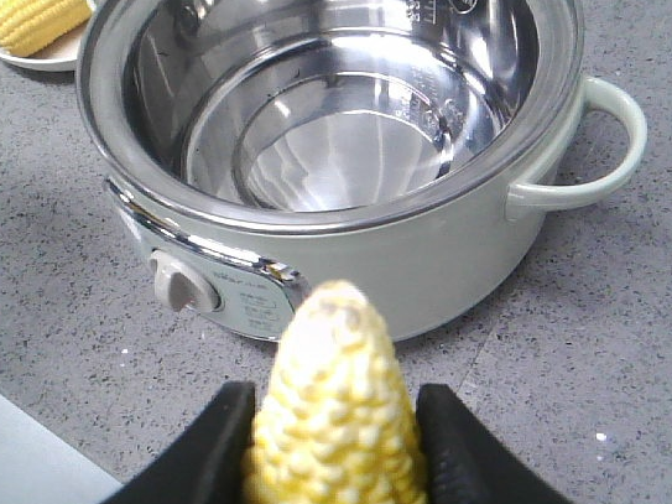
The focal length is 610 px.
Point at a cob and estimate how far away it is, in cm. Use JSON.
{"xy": [334, 464], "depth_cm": 8.7}
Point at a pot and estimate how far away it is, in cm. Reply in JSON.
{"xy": [293, 143], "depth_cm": 39.5}
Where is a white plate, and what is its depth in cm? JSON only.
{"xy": [60, 56], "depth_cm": 49.9}
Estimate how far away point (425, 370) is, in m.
0.34
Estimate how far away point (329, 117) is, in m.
0.41
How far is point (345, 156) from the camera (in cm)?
39.2
